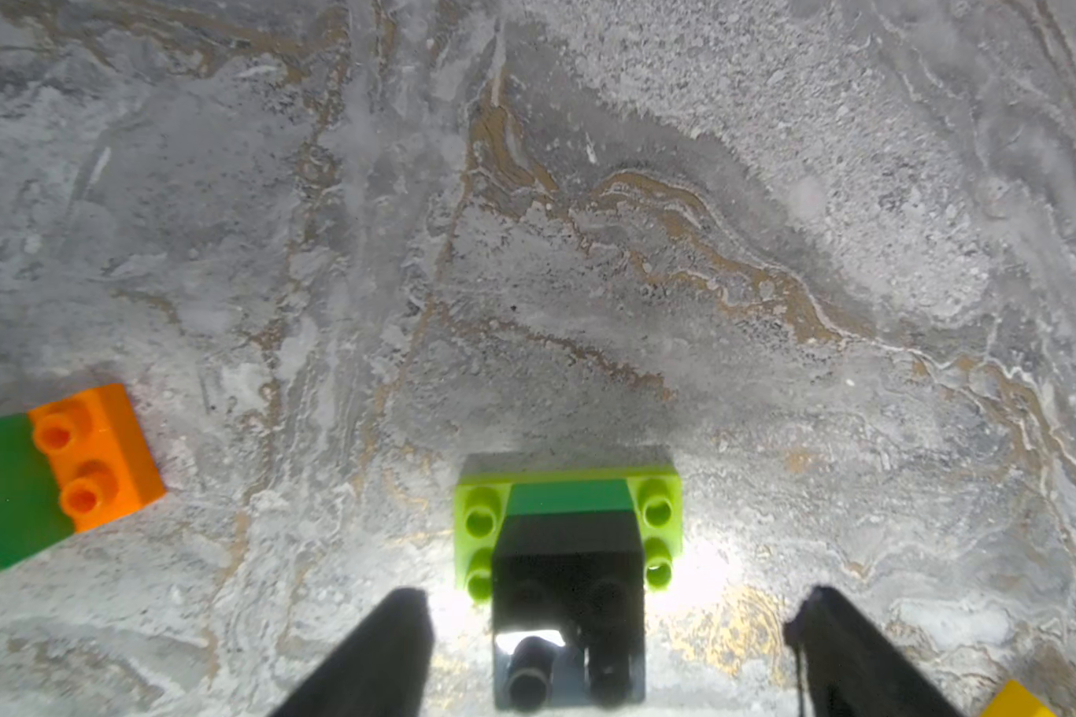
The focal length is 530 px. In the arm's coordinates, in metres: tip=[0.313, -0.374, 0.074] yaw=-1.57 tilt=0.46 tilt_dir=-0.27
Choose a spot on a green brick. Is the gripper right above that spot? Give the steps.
Green brick: at (568, 500)
Going straight down, the gripper lands at: (606, 568)
Gap right in the image ≈ -0.007 m
Gap up in the image ≈ 0.005 m
Image right, in the arm's axes = (cos(yaw), sin(yaw)) = (cos(-1.57), sin(-1.57)) = (0.001, -1.000)
Image up, in the arm's axes = (-sin(yaw), cos(yaw)) = (1.000, 0.001)
Move = gap right × image right + gap up × image up = -0.007 × (0.001, -1.000) + 0.005 × (1.000, 0.001) = (0.005, 0.007) m
Target = tip + move = (0.313, -0.374) + (0.005, 0.007) = (0.318, -0.367) m
Length of the move = √(0.005² + 0.007²) = 0.009 m
Lined up (within 0.02 m)? 0.009 < 0.02, so yes
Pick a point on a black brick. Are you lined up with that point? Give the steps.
Black brick: at (568, 585)
Going straight down, the gripper lands at: (606, 568)
Gap right in the image ≈ -0.008 m
Gap up in the image ≈ -0.003 m
Image right, in the arm's axes = (cos(yaw), sin(yaw)) = (cos(-1.57), sin(-1.57)) = (0.001, -1.000)
Image up, in the arm's axes = (-sin(yaw), cos(yaw)) = (1.000, 0.001)
Move = gap right × image right + gap up × image up = -0.008 × (0.001, -1.000) + (-0.003) × (1.000, 0.001) = (-0.003, 0.008) m
Target = tip + move = (0.313, -0.374) + (-0.003, 0.008) = (0.310, -0.366) m
Length of the move = √((-0.003)² + 0.008²) = 0.009 m
Lined up (within 0.02 m)? 0.009 < 0.02, so yes
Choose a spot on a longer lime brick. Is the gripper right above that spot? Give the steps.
Longer lime brick: at (478, 528)
Going straight down, the gripper lands at: (606, 568)
Gap right in the image ≈ -0.030 m
Gap up in the image ≈ -0.003 m
Image right, in the arm's axes = (cos(yaw), sin(yaw)) = (cos(-1.57), sin(-1.57)) = (0.001, -1.000)
Image up, in the arm's axes = (-sin(yaw), cos(yaw)) = (1.000, 0.001)
Move = gap right × image right + gap up × image up = -0.030 × (0.001, -1.000) + (-0.003) × (1.000, 0.001) = (-0.003, 0.030) m
Target = tip + move = (0.313, -0.374) + (-0.003, 0.030) = (0.310, -0.344) m
Length of the move = √((-0.003)² + 0.030²) = 0.030 m
Lined up (within 0.02 m)? 0.030 ≥ 0.02, so no
